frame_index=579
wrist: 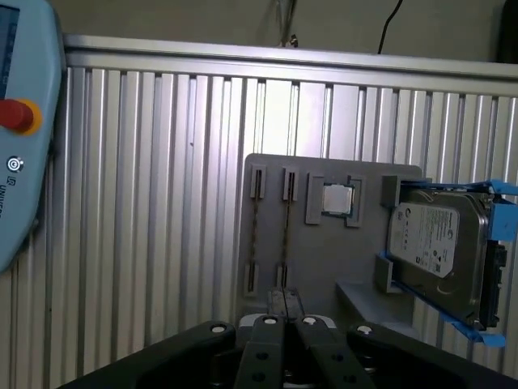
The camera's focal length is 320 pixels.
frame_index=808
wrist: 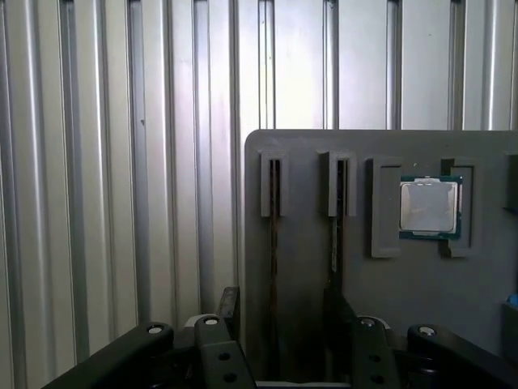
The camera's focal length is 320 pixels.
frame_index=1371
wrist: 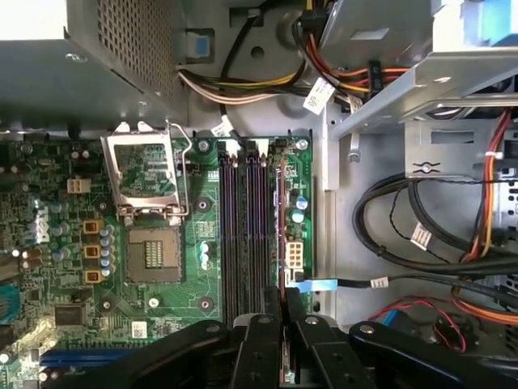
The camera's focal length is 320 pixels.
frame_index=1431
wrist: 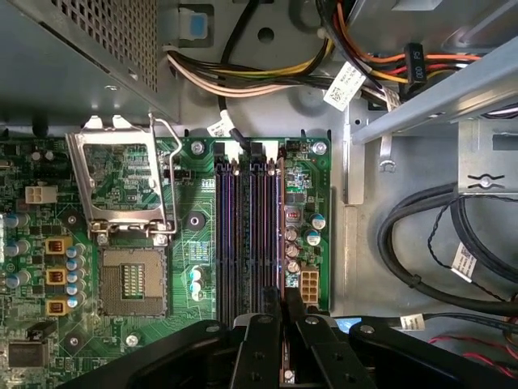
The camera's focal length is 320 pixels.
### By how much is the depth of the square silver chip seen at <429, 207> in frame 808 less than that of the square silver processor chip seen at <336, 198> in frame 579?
17.6cm

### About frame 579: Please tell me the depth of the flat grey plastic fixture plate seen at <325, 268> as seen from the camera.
37.3cm

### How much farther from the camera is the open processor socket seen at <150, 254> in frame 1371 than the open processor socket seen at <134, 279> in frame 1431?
4.6cm

